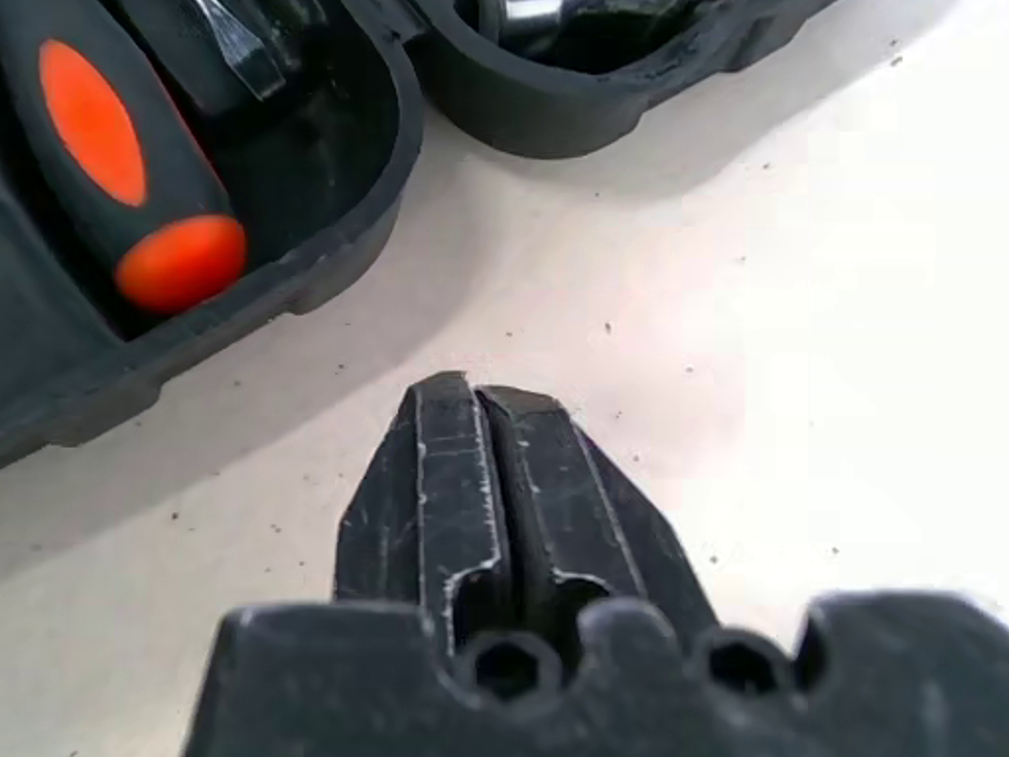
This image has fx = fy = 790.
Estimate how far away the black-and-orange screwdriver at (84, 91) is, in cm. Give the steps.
Physical size ~ 2.5 cm
Endpoints: (24, 127), (144, 56)
Size in pixels = sqrt((144 - 24)**2 + (127 - 56)**2) = 139 px
Depth = focal length * physical size / size in pixels = 790 * 2.5 / 139 = 14.2 cm
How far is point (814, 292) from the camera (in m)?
0.166
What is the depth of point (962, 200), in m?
0.178
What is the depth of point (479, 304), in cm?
15.6
